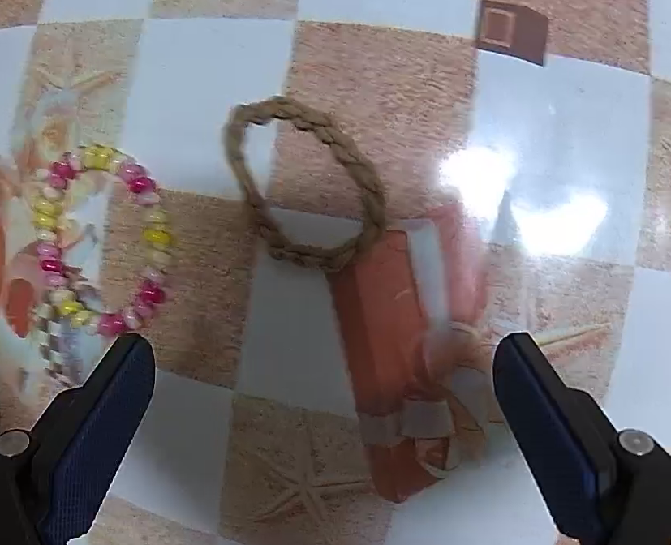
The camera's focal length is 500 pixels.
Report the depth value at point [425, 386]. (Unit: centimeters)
approximately 16.1 cm
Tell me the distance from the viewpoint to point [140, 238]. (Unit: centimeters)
approximately 17.5 cm
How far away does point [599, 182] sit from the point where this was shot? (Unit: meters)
approximately 0.146 m
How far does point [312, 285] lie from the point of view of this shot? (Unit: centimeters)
approximately 16.5 cm
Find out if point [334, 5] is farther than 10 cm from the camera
yes
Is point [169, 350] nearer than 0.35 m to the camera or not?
yes
